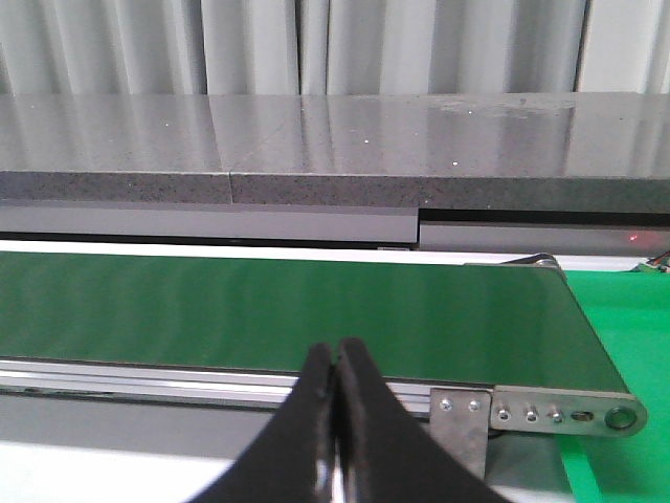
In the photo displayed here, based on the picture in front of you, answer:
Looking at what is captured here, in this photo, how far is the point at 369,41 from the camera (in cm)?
117.4

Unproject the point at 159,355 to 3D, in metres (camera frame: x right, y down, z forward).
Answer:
(-0.117, 0.075, 0.335)

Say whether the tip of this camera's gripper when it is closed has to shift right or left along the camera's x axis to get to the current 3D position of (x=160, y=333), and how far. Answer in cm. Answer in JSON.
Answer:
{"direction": "left", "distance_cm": 12.4}

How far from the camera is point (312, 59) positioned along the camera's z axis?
1.181 m

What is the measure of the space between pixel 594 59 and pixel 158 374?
1.127 meters

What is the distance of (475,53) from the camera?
115.9 centimetres

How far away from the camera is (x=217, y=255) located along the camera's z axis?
62.6 cm

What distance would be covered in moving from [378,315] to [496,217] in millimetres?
300

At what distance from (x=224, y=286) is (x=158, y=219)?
298 mm

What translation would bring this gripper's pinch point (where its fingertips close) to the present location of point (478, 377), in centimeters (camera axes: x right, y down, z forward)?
(8.1, 4.8, 18.4)

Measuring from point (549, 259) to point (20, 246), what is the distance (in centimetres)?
64.0

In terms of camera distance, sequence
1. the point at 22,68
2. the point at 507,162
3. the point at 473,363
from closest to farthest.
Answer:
the point at 473,363 < the point at 507,162 < the point at 22,68

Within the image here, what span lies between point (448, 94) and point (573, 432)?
3.337ft

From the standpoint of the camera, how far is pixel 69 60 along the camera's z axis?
1.223 metres

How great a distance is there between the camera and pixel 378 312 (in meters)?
0.370

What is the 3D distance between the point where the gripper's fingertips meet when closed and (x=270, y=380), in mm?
210

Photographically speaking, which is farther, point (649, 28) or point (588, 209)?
point (649, 28)

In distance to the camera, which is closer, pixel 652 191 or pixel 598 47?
pixel 652 191

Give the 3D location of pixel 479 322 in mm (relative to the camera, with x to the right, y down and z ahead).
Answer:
(97, 56, 355)

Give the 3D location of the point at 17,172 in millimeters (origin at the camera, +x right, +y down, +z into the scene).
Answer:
(-405, -86, 651)

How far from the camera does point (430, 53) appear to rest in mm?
1152

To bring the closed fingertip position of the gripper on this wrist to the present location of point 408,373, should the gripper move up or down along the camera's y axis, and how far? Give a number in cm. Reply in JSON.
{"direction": "down", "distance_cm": 4.8}

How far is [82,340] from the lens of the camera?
1.163 feet

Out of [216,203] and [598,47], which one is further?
[598,47]

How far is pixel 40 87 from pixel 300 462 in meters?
1.501

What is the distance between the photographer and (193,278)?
430 millimetres

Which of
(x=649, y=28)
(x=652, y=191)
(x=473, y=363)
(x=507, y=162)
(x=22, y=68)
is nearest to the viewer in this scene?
(x=473, y=363)
